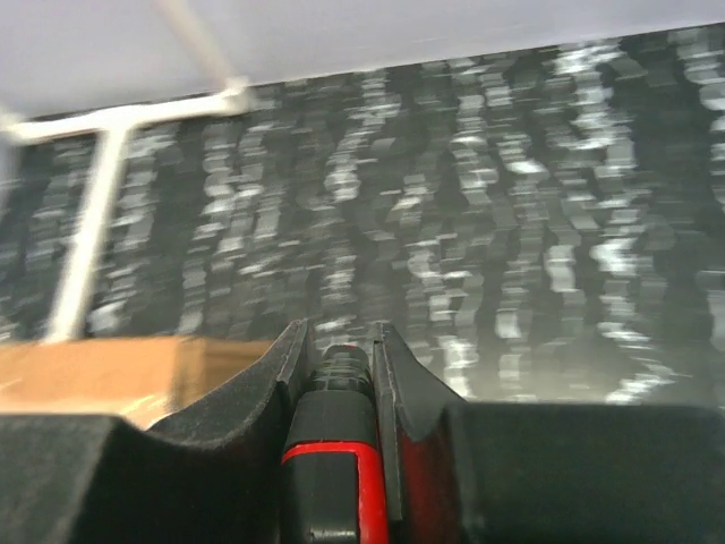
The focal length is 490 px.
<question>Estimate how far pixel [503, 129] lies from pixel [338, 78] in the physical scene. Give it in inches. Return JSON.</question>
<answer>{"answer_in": 9.6}</answer>
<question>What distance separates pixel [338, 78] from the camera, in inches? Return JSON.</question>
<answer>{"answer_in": 26.7}</answer>
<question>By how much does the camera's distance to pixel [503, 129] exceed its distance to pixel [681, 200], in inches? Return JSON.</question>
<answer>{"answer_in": 3.3}</answer>
